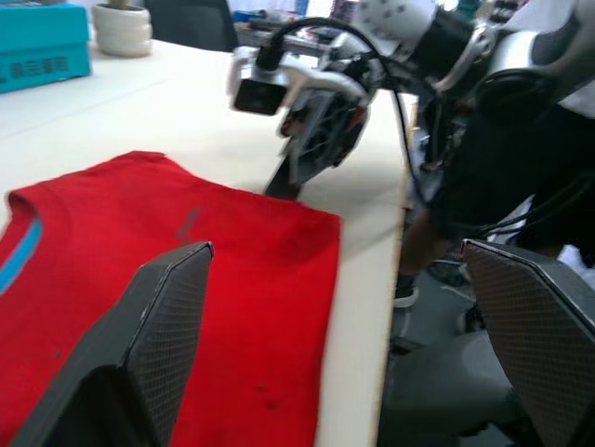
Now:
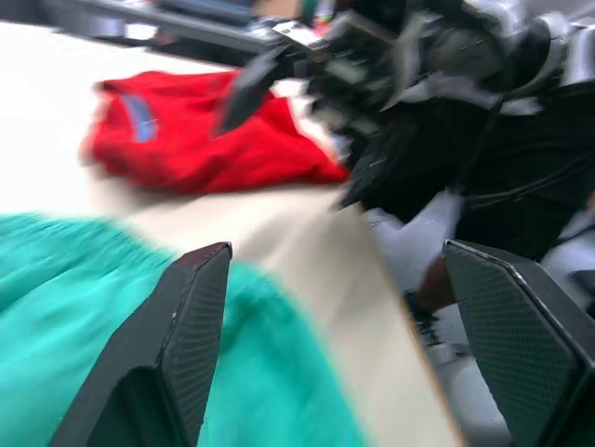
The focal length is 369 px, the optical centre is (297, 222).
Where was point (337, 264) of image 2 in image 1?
[369, 203]
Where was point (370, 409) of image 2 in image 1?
[342, 264]
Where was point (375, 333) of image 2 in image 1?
[373, 239]
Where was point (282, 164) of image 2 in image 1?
hidden
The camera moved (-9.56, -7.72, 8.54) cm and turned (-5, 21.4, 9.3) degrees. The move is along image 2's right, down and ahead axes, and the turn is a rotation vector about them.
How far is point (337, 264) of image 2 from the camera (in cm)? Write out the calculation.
Match in image 1: (369, 203)
Lens distortion: small
Without the rotation = (369, 203) rotated by (5, -21.4, -9.3) degrees = (223, 170)
Disparity in x = 223 - 337 = -114 px
Pixels from centre = 223 - 297 = -74 px
Depth = (focal length * move right - pixels from centre * move ahead) / disparity = (369 * (-9.56) - (-74) * 8.54) / (-114) = (-3527.64 - (-631.96)) / (-114) = -2895.68 / (-114) = 25.4 cm
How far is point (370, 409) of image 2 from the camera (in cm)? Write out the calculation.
Match in image 1: (342, 264)
Lens distortion: small
Without the rotation = (342, 264) rotated by (5, -21.4, -9.3) degrees = (206, 235)
Disparity in y = 235 - 409 = -174 px
Pixels from centre = 235 - 222 = 13 px
Depth = (focal length * move down - pixels from centre * move ahead) / disparity = (369 * (-7.72) - 13 * 8.54) / (-174) = (-2848.68 - 111.02) / (-174) = -2959.7 / (-174) = 17.0 cm
